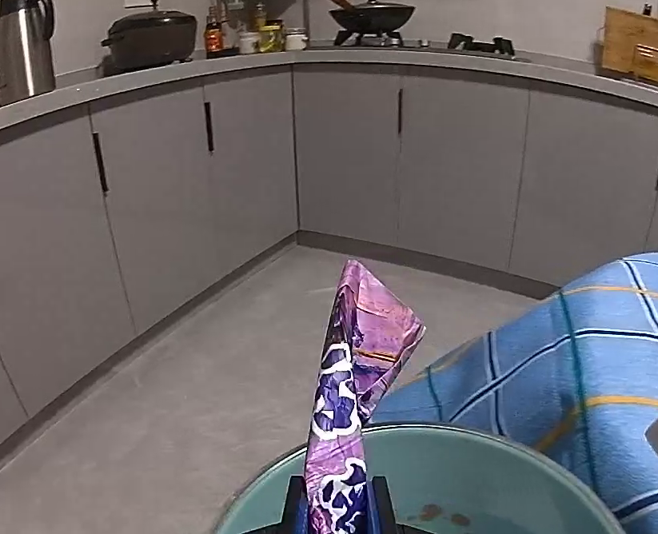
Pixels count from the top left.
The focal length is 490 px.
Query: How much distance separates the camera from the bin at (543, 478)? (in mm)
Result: 238
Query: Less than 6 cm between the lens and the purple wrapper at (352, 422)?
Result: nope
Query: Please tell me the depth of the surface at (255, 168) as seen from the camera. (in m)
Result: 1.616
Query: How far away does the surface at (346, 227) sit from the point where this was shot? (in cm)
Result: 183.7
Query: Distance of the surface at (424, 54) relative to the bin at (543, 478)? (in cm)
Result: 142.4
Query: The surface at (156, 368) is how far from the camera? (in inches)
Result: 50.8
